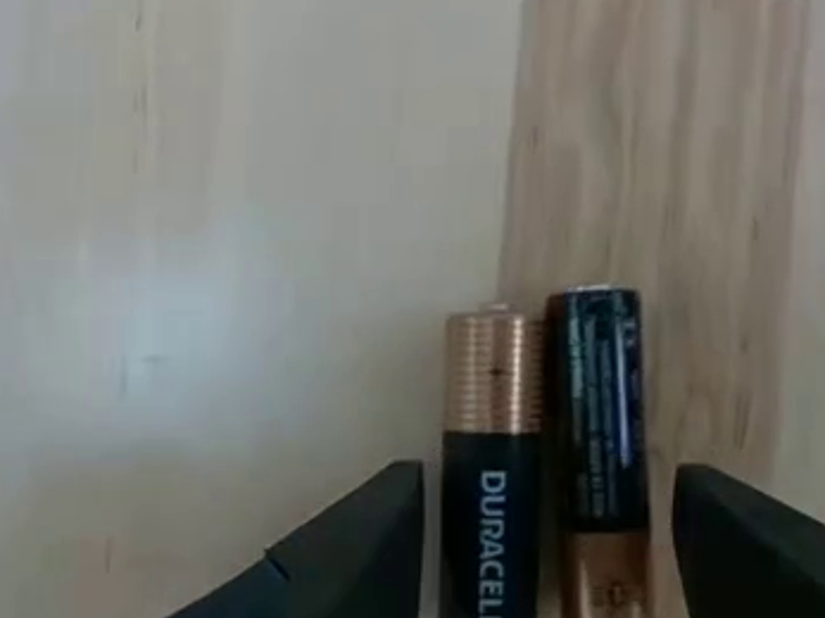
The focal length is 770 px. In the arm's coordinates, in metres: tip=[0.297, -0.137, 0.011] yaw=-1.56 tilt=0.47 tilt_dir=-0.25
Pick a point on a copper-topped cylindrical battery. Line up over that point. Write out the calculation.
Copper-topped cylindrical battery: pixel (490, 438)
Spot straight below the gripper: (552, 504)
Gap right in the image ~ -0.010 m
Gap up in the image ~ 0.009 m
Image right, in the arm's axes = (cos(yaw), sin(yaw)) = (cos(-1.56), sin(-1.56)) = (0.011, -1.000)
Image up, in the arm's axes = (-sin(yaw), cos(yaw)) = (1.000, 0.011)
Move = gap right * image right + gap up * image up = -0.010 * (0.011, -1.000) + 0.009 * (1.000, 0.011) = (0.009, 0.010) m
Target = tip + move = (0.297, -0.137) + (0.009, 0.010) = (0.306, -0.127) m
Length of the move = sqrt(0.009**2 + 0.010**2) = 0.013 m
Lined up already (within 0.02 m)? 0.013 < 0.02, so yes
